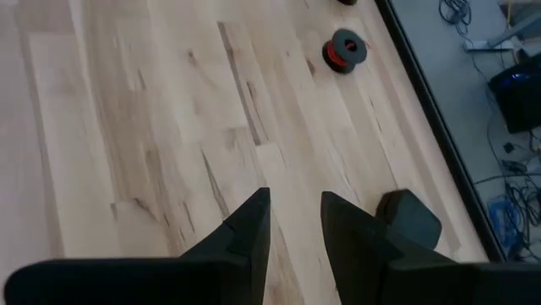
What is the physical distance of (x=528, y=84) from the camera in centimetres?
192.9

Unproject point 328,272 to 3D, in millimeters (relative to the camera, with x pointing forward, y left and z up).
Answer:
(353, -73, -151)

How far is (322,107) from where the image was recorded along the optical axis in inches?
16.92

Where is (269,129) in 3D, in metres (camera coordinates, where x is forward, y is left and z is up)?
(0.382, 0.004, 0.035)

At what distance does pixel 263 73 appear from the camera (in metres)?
0.406

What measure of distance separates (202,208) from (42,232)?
0.149 metres

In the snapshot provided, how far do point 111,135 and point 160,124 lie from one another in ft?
0.174

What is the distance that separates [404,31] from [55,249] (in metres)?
0.642

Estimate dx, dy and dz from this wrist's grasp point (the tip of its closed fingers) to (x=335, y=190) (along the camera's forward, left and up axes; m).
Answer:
(0.285, -0.080, -0.032)

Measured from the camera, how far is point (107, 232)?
0.906 ft

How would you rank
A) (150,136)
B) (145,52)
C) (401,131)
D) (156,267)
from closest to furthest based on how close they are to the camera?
1. (156,267)
2. (150,136)
3. (145,52)
4. (401,131)

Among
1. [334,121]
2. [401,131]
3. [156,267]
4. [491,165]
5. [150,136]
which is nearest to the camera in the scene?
[156,267]

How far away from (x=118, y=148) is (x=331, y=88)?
322mm

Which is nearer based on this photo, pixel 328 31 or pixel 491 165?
pixel 328 31

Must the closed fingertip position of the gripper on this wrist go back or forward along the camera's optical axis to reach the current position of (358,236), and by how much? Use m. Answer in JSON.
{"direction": "back", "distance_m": 0.038}

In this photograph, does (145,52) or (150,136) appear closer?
(150,136)

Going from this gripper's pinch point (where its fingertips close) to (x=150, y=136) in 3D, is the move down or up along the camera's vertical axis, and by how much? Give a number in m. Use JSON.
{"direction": "up", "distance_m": 0.039}

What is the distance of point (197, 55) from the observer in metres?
0.373

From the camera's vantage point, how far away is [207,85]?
0.366 metres

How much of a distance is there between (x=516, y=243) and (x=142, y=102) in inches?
87.29

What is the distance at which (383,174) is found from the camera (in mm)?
438

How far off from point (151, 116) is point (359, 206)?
0.307 m

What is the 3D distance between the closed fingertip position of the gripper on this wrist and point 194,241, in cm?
23.1

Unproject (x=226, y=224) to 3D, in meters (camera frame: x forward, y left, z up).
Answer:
(0.075, 0.012, -0.019)

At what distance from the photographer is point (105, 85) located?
317mm

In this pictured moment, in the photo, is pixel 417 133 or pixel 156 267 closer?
pixel 156 267

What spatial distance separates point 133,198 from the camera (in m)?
0.294
